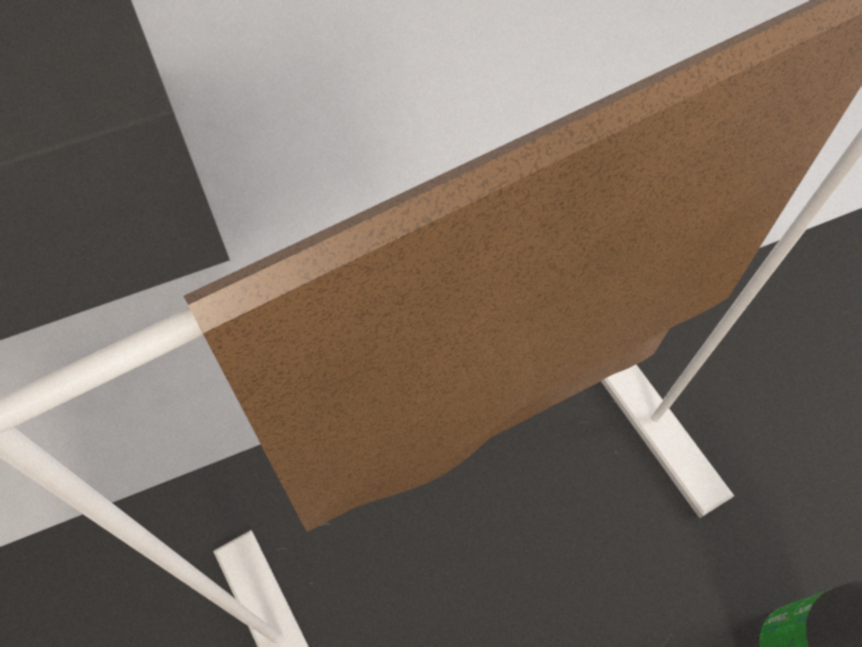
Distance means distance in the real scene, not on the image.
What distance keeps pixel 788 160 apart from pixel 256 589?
0.467 meters

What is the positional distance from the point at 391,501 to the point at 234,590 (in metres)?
0.130

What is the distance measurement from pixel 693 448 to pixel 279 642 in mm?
340

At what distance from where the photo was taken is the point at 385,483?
44.1cm

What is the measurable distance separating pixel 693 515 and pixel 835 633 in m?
0.179

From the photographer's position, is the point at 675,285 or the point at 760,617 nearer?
the point at 675,285

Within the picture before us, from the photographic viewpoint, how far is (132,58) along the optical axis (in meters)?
1.130

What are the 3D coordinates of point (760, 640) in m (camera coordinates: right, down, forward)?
(0.221, 0.213, 0.570)

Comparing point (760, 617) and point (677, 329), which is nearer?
point (760, 617)

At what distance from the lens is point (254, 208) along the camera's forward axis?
1486 millimetres

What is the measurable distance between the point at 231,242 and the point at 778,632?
1124 millimetres

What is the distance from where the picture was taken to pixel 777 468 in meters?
0.665

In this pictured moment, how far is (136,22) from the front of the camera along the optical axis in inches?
45.71

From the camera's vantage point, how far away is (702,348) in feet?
1.800

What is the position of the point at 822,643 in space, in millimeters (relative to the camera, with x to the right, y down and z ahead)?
(223, 182, 482)

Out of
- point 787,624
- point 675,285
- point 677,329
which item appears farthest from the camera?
point 677,329

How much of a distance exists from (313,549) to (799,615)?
333 mm

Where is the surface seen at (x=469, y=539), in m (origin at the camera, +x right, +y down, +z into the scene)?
(0.029, 0.162, 0.637)

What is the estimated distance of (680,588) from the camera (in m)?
0.624

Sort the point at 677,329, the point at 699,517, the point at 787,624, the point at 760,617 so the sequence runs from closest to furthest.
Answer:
1. the point at 787,624
2. the point at 760,617
3. the point at 699,517
4. the point at 677,329

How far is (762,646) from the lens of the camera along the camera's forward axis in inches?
22.19

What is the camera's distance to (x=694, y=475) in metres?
0.649
